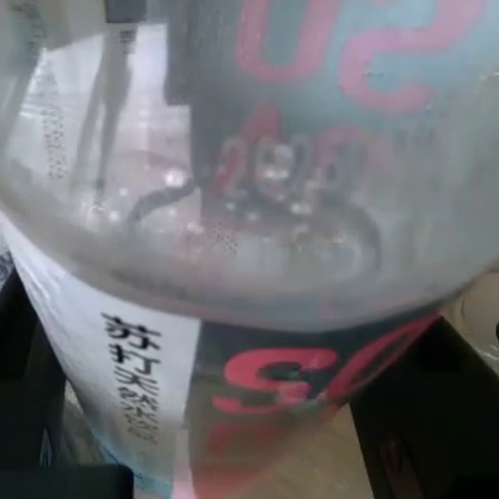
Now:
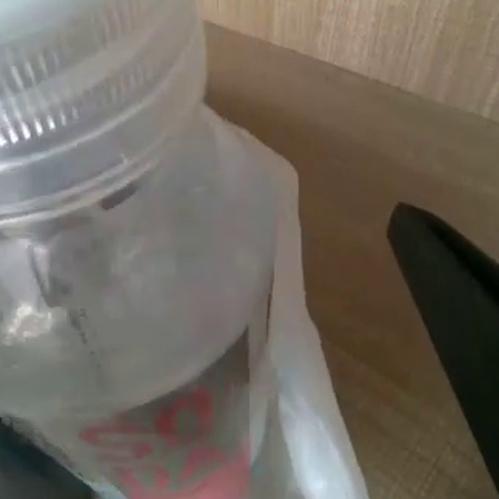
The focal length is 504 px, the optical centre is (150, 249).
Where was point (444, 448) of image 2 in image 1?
hidden
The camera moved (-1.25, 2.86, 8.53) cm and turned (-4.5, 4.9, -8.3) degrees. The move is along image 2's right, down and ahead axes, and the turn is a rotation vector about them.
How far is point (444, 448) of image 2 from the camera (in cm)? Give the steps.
In image 1: hidden, so can't triangulate
Estimated depth ≈ 18.1 cm
